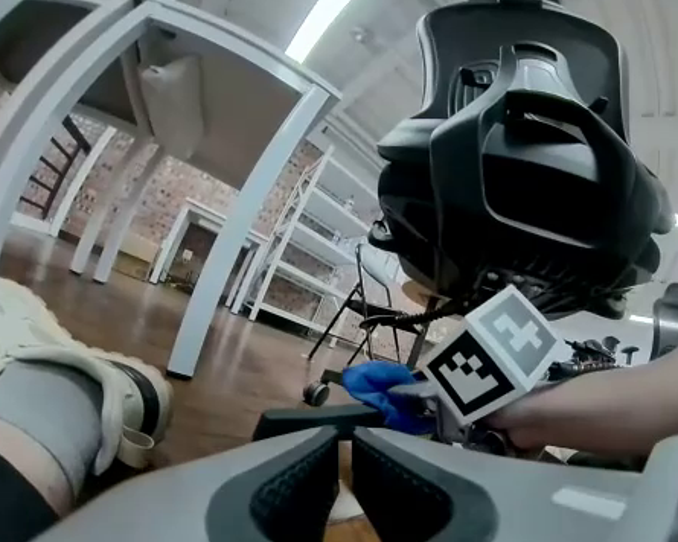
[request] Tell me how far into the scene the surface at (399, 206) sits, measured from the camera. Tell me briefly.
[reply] Roughly 34.8 cm from the viewpoint.
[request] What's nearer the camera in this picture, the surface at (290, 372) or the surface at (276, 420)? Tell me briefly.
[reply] The surface at (276, 420).
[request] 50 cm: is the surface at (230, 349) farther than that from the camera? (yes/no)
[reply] Yes.
